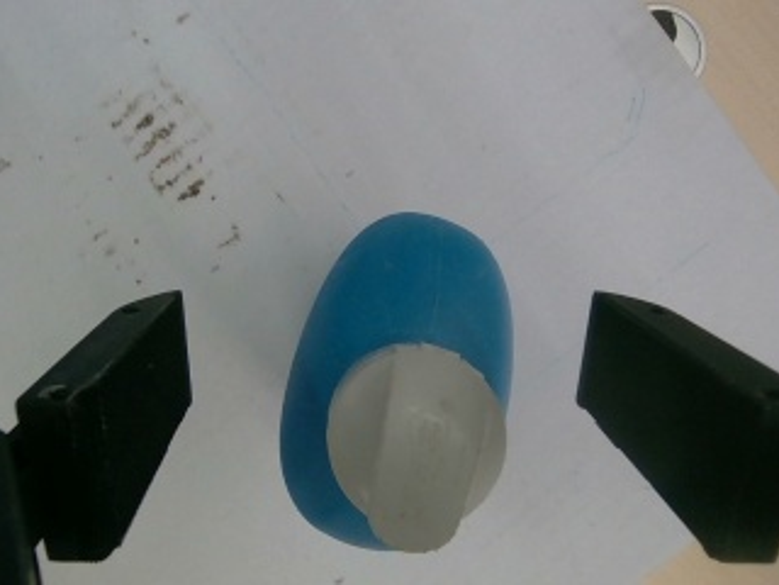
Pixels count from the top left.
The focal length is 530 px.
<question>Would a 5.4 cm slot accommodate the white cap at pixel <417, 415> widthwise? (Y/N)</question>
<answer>Y</answer>
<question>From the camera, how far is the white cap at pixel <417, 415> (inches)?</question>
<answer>Roughly 3.6 in.</answer>
